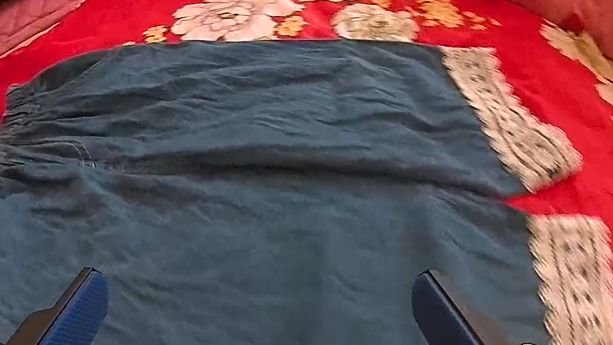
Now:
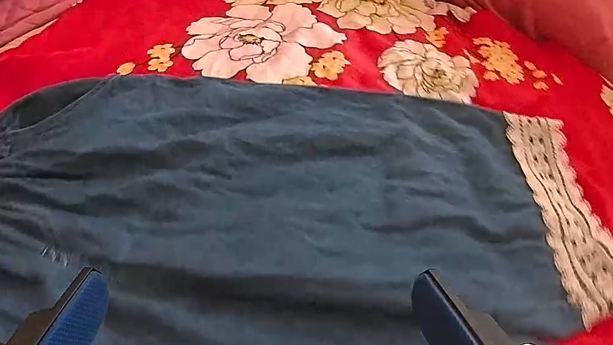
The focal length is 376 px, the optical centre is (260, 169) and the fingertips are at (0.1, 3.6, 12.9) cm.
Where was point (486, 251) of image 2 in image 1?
[425, 138]
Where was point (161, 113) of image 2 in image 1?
[160, 67]
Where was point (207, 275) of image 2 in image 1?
[201, 154]
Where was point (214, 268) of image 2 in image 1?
[206, 149]
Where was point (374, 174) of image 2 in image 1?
[327, 92]
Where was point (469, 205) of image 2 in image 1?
[409, 108]
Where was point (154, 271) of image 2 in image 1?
[163, 158]
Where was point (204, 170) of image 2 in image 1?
[195, 96]
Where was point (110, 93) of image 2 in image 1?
[118, 58]
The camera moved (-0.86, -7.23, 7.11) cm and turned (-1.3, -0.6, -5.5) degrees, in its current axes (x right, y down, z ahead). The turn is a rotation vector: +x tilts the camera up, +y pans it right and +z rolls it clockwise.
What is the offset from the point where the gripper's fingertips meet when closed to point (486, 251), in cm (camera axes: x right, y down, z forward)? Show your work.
Match in image 1: (425, 138)
Lens distortion: too large to triangulate
Estimated depth ≈ 21.0 cm
Right of the camera ≈ 14.8 cm
Down from the camera ≈ 5.4 cm
From the fingertips = (right, down, depth) - fingertips = (14.8, 5.4, 21.0) - (0.1, 3.6, 12.9) = (14.7, 1.8, 8.1) cm
Would the fingertips close on that exact spot? no
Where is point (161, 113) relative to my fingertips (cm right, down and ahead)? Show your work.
Match in image 1: (160, 67)
Lens distortion: too large to triangulate
Estimated depth ≈ 26.6 cm
Right of the camera ≈ -7.2 cm
Down from the camera ≈ -4.1 cm
From the fingertips = (right, down, depth) - fingertips = (-7.2, -4.1, 26.6) - (0.1, 3.6, 12.9) = (-7.3, -7.7, 13.7) cm
Would the fingertips close on that exact spot? no
